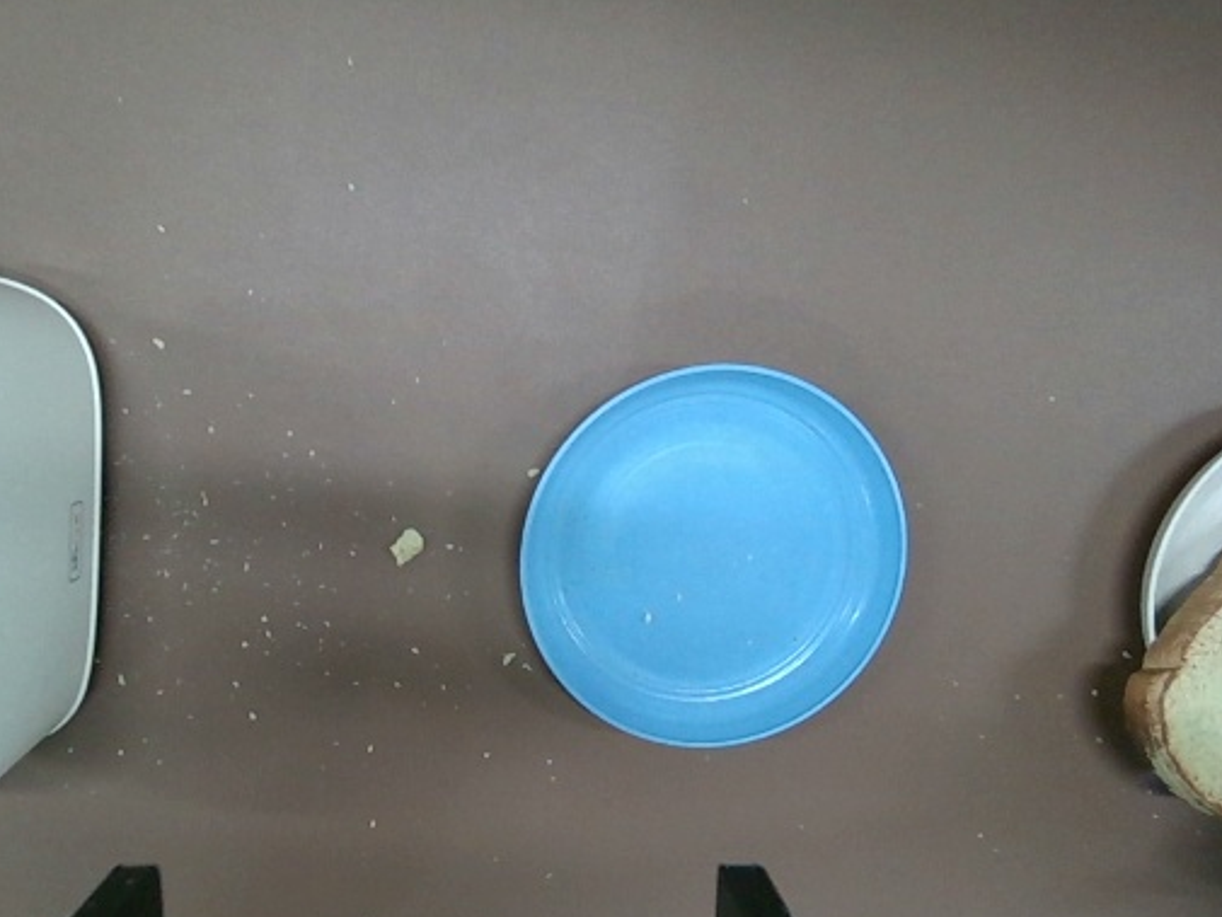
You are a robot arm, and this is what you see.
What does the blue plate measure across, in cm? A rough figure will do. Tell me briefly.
Best guess: 20 cm.
